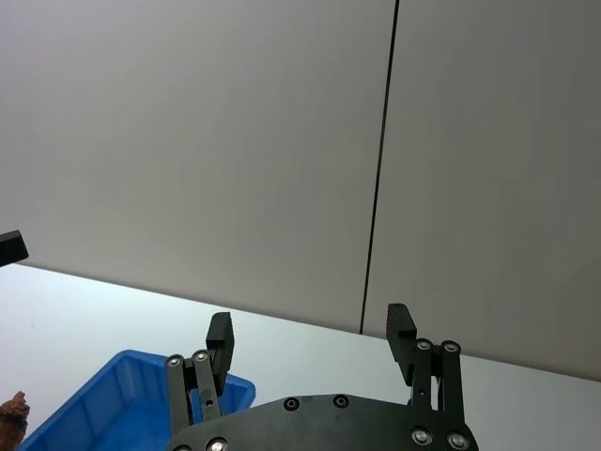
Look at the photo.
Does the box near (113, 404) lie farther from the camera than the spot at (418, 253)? no
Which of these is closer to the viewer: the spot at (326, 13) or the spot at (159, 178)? the spot at (326, 13)
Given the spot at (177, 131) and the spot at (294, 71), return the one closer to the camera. the spot at (294, 71)
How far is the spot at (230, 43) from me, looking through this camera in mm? 482 mm
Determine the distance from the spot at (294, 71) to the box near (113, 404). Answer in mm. 461 mm
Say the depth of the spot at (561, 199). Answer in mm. 438 mm
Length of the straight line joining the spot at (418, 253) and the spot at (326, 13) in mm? 332 mm
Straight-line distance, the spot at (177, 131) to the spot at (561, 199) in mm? 521 mm
